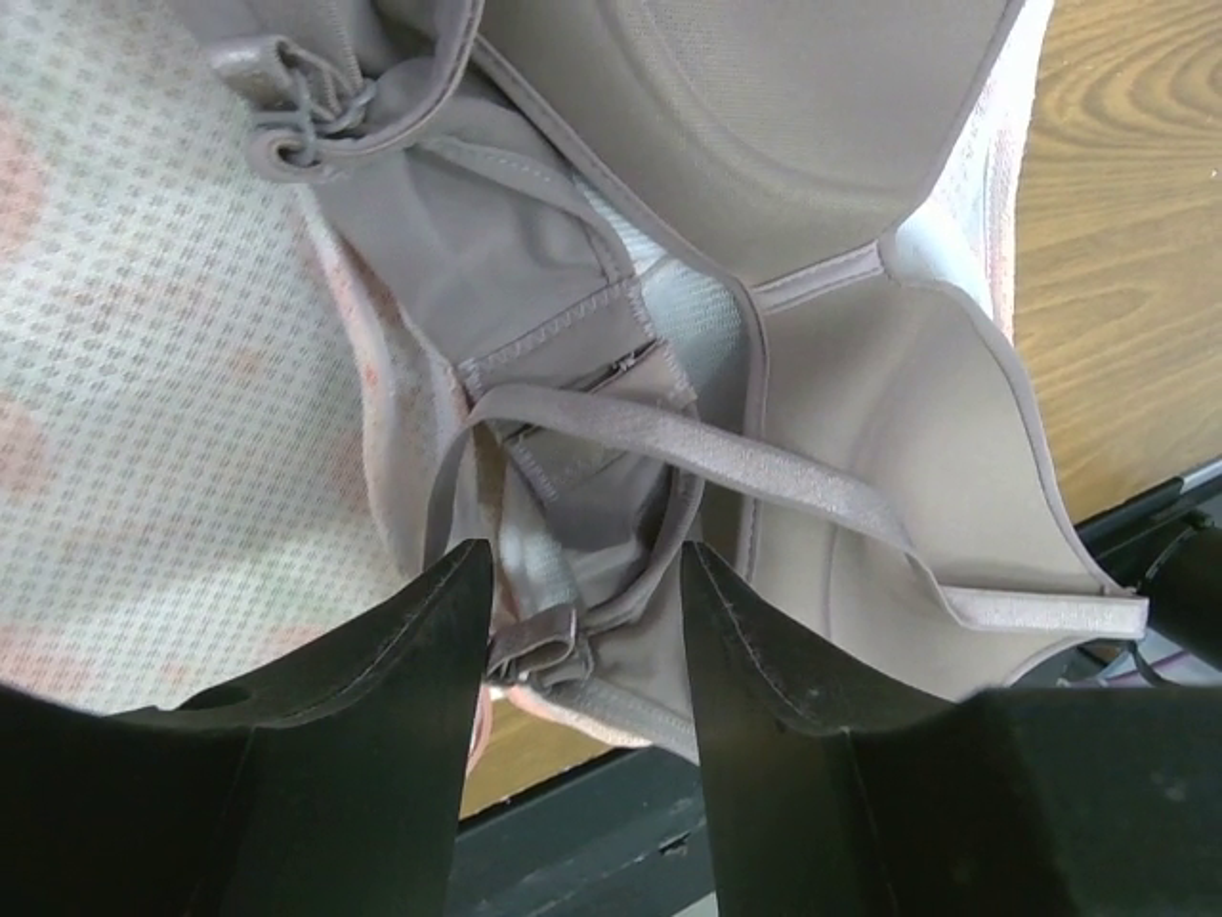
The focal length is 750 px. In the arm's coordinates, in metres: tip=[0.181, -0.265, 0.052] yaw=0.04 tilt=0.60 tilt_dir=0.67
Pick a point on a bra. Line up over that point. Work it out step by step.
Bra: at (823, 174)
Spot straight below the gripper: (566, 540)
Error right in the image ≈ 0.056 m
Error up in the image ≈ 0.068 m
Image right, in the arm's axes = (cos(yaw), sin(yaw)) = (cos(0.04), sin(0.04)) = (0.999, 0.040)
Image up, in the arm's axes = (-sin(yaw), cos(yaw)) = (-0.040, 0.999)
Move = error right · image right + error up · image up = 0.056 · (0.999, 0.040) + 0.068 · (-0.040, 0.999) = (0.053, 0.070) m
New position = tip + move = (0.181, -0.265) + (0.053, 0.070) = (0.234, -0.195) m
Length of the move = √(0.053² + 0.070²) = 0.088 m
Lined up to begin with (within 0.02 m)? 0.088 ≥ 0.02, so no
